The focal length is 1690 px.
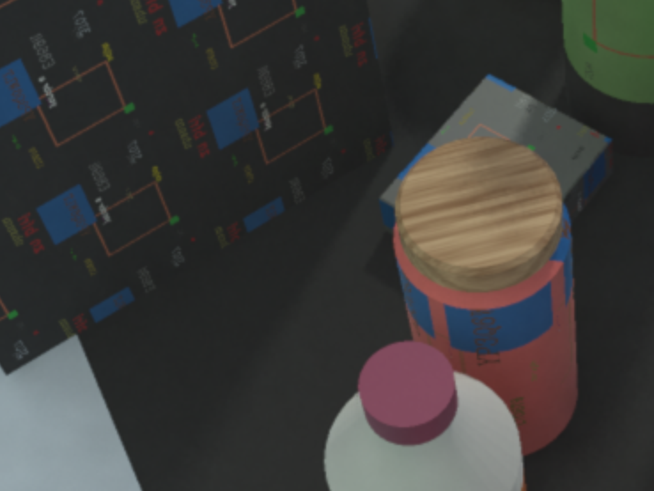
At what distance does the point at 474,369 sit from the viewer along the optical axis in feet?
2.02

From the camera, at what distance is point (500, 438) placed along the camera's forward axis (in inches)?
21.66

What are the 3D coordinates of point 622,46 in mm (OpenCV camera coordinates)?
(121, -81, 692)

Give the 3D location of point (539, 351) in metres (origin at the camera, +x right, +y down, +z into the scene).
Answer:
(0.077, 0.039, 0.612)

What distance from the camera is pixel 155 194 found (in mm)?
705

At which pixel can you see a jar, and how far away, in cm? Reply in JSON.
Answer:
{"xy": [493, 275], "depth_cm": 56.4}

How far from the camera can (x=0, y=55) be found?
605 mm

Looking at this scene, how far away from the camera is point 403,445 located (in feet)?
1.74

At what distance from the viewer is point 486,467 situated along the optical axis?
542 mm

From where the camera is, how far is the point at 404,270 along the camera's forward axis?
1.934ft

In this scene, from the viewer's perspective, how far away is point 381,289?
73.4cm
